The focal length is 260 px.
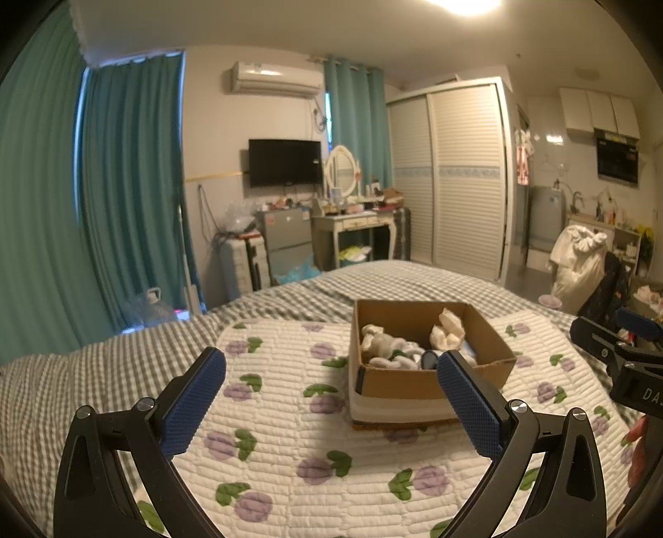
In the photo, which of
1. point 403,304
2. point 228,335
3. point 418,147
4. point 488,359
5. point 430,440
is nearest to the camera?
point 430,440

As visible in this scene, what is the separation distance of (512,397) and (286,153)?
2.30 meters

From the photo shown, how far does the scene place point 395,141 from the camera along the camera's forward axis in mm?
2653

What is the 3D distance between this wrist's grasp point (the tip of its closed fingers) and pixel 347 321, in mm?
429

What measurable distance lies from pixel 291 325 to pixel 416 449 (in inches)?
13.45

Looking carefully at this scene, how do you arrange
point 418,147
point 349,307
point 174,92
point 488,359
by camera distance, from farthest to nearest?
point 418,147 → point 174,92 → point 349,307 → point 488,359

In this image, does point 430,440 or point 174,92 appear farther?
point 174,92

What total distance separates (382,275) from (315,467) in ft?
1.98

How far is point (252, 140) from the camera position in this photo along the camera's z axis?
6.114ft

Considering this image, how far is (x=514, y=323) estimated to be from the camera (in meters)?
0.48

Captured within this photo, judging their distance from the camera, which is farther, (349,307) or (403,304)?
(349,307)

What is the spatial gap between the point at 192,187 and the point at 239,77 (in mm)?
1023

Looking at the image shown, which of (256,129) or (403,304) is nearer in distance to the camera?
(403,304)

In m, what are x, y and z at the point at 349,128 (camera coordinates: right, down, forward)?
(0.229, -1.577, 2.370)

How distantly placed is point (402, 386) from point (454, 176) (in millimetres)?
2507

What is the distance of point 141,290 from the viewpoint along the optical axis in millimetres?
1688

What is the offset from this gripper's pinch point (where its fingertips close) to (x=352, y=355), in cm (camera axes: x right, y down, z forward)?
(3.3, 7.1, 21.1)

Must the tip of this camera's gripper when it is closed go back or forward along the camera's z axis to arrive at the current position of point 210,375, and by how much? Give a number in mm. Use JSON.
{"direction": "back", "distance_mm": 39}

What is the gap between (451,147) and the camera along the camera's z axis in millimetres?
2079

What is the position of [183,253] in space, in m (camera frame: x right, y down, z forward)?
(-1.175, -0.202, 1.846)

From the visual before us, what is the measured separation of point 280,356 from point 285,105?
238.8cm

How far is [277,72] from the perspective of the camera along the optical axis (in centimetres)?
170.9

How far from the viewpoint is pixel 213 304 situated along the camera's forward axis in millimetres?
2070

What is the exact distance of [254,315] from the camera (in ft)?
1.79

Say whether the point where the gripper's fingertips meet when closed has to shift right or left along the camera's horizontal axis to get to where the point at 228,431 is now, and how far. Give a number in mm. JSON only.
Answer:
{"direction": "left", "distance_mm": 136}

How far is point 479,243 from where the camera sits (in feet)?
7.05

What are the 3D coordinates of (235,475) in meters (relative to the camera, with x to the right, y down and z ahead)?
(-0.114, 0.245, 0.232)
